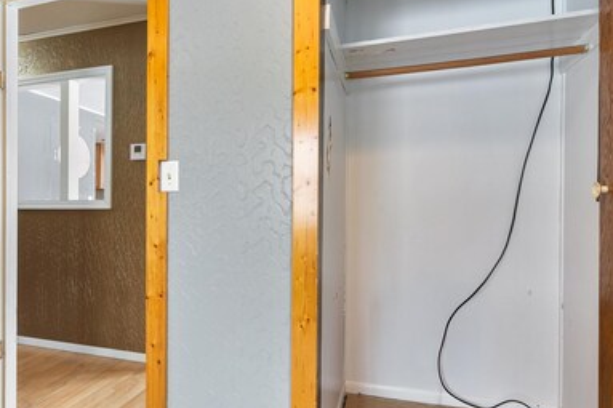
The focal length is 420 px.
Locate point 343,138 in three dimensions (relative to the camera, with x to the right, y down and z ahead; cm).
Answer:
(17, -34, 224)

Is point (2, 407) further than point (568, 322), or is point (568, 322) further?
point (568, 322)

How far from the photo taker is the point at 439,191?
230cm

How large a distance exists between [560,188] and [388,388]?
1.32m

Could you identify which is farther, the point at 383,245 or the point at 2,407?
the point at 383,245

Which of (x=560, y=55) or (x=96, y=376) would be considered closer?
(x=560, y=55)

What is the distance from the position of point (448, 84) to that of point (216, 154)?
1376 mm

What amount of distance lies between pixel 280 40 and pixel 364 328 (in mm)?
1620

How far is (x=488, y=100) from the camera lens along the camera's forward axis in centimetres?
223

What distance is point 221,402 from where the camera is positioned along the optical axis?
145 centimetres

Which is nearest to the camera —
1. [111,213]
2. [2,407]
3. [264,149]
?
[264,149]

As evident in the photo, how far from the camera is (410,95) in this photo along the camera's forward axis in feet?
7.55

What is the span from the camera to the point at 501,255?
2.24 m

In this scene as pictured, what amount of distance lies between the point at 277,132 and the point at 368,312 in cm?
135

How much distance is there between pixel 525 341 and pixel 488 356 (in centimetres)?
18

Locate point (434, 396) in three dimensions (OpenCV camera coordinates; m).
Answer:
(0.64, 0.99, 2.30)

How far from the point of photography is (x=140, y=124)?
8.72 feet

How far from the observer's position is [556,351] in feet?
7.22

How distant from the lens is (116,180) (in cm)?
270

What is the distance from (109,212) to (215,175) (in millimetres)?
1642

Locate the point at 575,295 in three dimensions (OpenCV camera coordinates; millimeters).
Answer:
(1149, 399, 2042)

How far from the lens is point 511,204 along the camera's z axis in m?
2.23

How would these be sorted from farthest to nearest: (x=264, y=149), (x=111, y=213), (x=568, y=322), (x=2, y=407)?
(x=111, y=213), (x=568, y=322), (x=2, y=407), (x=264, y=149)
